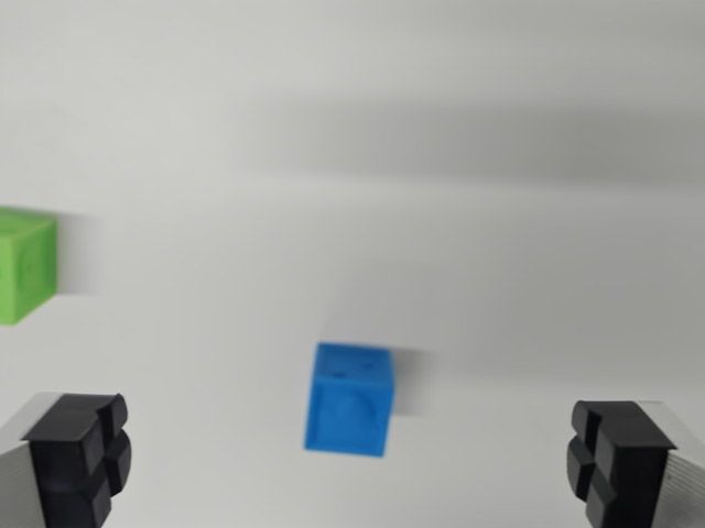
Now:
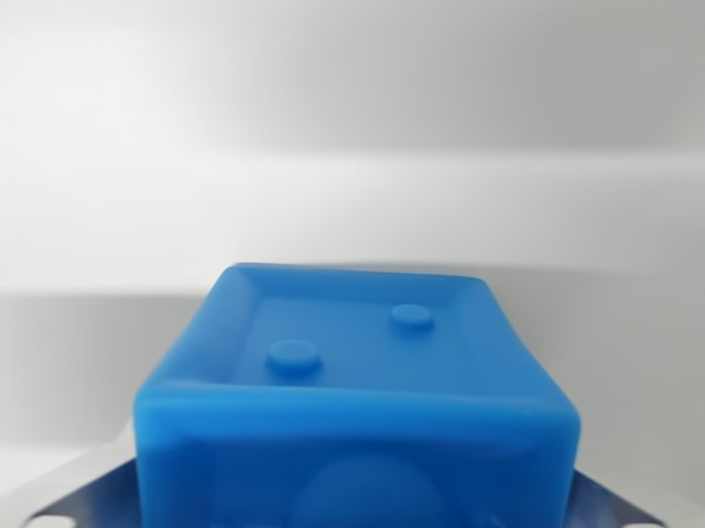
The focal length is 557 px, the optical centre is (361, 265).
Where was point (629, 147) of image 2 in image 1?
[427, 317]
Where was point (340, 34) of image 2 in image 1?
[352, 288]
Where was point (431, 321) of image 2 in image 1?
[371, 362]
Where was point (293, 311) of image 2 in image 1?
[337, 359]
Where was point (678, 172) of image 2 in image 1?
[440, 323]
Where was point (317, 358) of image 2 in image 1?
[345, 371]
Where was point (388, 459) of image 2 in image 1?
[359, 392]
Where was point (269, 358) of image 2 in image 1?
[335, 371]
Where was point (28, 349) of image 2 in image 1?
[257, 364]
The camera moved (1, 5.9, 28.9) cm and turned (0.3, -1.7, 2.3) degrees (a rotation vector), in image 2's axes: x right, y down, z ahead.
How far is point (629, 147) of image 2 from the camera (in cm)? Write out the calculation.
In image 1: (427, 317)
Lens distortion: small
Without the rotation = (427, 317) rotated by (-0.3, 1.7, -2.3) degrees = (446, 317)
Shift in x = 446 - 629 = -183 px
Pixels from centre = 446 - 361 = 85 px
Depth = (focal length · move right - pixels from centre · move ahead) / shift = (557 · 1 - 85 · 28.9) / (-183) = (557 - 2456.5) / (-183) = -1899.5 / (-183) = 10.4 cm
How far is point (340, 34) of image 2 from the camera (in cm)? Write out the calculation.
In image 1: (352, 288)
Lens distortion: small
Without the rotation = (352, 288) rotated by (-0.3, 1.7, -2.3) degrees = (370, 291)
Shift in y = 291 - 34 = 257 px
Pixels from centre = 291 - 265 = 26 px
Depth = (focal length · move down - pixels from centre · move ahead) / shift = (557 · 5.9 - 26 · 28.9) / 257 = (3286.3 - 751.4) / 257 = 2534.9 / 257 = 9.9 cm
